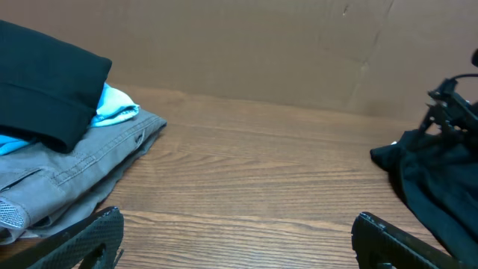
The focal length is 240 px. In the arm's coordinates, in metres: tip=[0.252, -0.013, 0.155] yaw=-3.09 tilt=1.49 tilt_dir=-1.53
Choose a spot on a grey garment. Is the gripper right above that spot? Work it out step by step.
Grey garment: pixel (48, 178)
Spot straight below the gripper: below the image
Error right in the image ≈ -0.156 m
Error up in the image ≈ 0.099 m
Image right, in the arm's axes = (cos(yaw), sin(yaw)) = (cos(-3.09), sin(-3.09)) = (-0.999, -0.052)
Image up, in the arm's axes = (-sin(yaw), cos(yaw)) = (0.052, -0.999)
Move = error right × image right + error up × image up = -0.156 × (-0.999, -0.052) + 0.099 × (0.052, -0.999) = (0.161, -0.091) m
Goal = tip + move = (0.252, -0.013) + (0.161, -0.091) = (0.413, -0.104) m
Length of the move = √(0.161² + (-0.091)²) = 0.185 m
Lined up (within 0.02 m)? 0.185 ≥ 0.02, so no
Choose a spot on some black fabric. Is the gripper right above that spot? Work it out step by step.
Black fabric: pixel (54, 74)
Spot straight below the gripper: below the image
Error right in the image ≈ -0.214 m
Error up in the image ≈ 0.214 m
Image right, in the arm's axes = (cos(yaw), sin(yaw)) = (cos(-3.09), sin(-3.09)) = (-0.999, -0.052)
Image up, in the arm's axes = (-sin(yaw), cos(yaw)) = (0.052, -0.999)
Move = error right × image right + error up × image up = -0.214 × (-0.999, -0.052) + 0.214 × (0.052, -0.999) = (0.225, -0.203) m
Goal = tip + move = (0.252, -0.013) + (0.225, -0.203) = (0.477, -0.216) m
Length of the move = √(0.225² + (-0.203)²) = 0.303 m
Lined up (within 0.02 m)? 0.303 ≥ 0.02, so no
